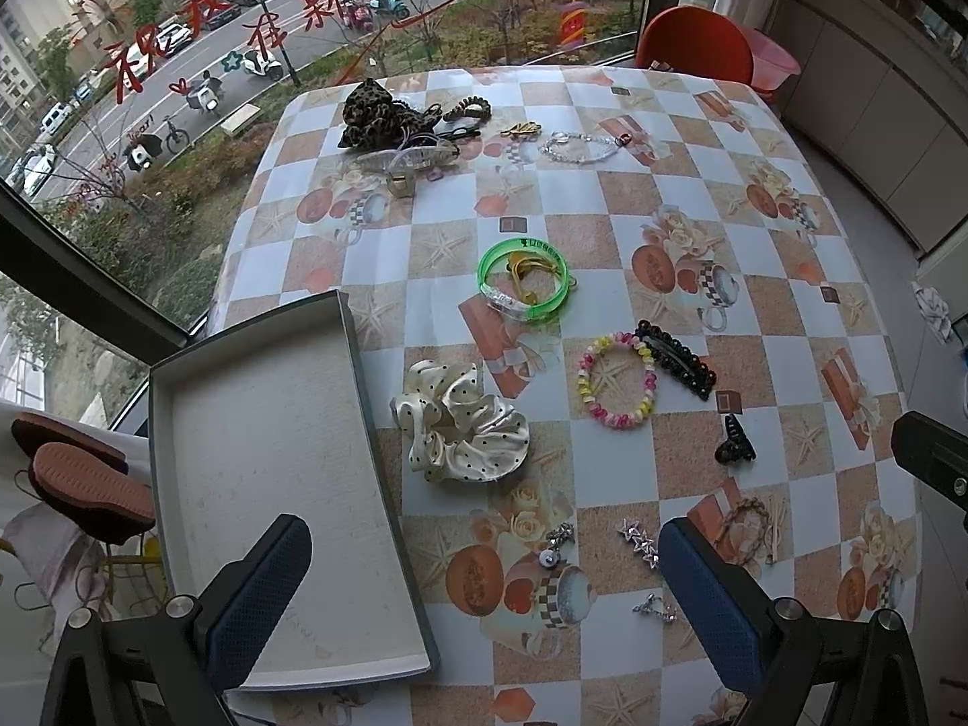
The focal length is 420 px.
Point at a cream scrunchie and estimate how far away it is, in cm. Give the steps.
Pixel: (464, 436)
Endpoints: (394, 419), (527, 423)
Size in pixels = sqrt((527 - 394)**2 + (423 - 419)**2) = 133 px
Physical size ~ 9.4 cm
Depth = focal length * physical size / size in pixels = 420 * 9.4 / 133 = 29.7 cm
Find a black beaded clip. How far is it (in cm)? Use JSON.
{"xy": [673, 356], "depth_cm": 31.1}
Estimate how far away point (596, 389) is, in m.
0.32
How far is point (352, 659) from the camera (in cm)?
26.2
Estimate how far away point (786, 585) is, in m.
0.25
